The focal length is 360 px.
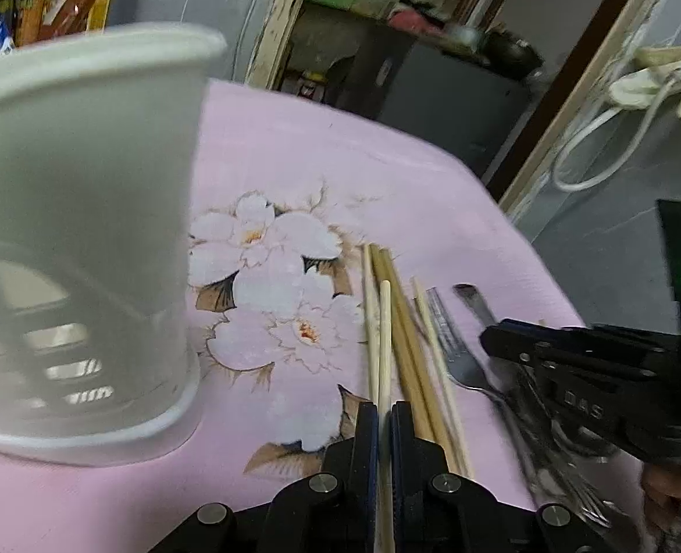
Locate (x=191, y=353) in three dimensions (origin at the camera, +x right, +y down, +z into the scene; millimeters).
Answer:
(-57, 27, 125)

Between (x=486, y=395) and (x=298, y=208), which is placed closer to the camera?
(x=486, y=395)

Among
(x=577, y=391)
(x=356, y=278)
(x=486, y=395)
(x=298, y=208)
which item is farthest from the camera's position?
(x=298, y=208)

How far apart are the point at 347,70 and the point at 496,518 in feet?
5.42

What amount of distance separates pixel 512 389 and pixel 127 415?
199 millimetres

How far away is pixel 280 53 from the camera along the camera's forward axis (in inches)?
24.01

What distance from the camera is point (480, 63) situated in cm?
96.9

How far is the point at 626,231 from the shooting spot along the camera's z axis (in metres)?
0.64

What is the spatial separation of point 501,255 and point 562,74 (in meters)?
0.80

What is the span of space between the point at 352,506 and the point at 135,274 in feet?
0.23

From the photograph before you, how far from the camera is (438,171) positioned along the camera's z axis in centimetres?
39.5

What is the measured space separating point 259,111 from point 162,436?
337mm

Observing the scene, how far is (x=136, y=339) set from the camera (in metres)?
0.08

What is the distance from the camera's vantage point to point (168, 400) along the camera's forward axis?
10.7 centimetres

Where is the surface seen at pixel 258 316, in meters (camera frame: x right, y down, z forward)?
(-0.041, 0.019, 0.173)

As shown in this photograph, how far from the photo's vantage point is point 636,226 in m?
0.61

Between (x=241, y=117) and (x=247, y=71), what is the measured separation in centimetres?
37.6

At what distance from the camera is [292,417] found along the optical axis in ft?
0.46

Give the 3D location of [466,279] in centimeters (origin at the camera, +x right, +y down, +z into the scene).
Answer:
(9.4, 0.1, 25.6)

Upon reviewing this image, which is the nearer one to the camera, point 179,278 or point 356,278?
point 179,278

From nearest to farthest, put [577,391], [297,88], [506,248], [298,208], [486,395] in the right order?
[577,391] < [486,395] < [298,208] < [506,248] < [297,88]

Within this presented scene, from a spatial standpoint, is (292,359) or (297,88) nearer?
(292,359)

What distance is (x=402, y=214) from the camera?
29.6cm
